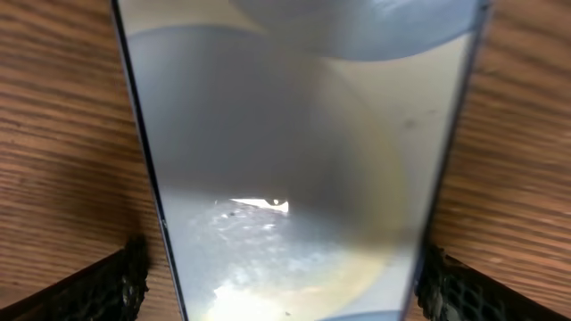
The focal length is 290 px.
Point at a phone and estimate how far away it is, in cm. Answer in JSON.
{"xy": [298, 93], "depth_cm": 7.1}
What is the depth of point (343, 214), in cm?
8.5
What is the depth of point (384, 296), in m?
0.10
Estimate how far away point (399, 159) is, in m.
0.08
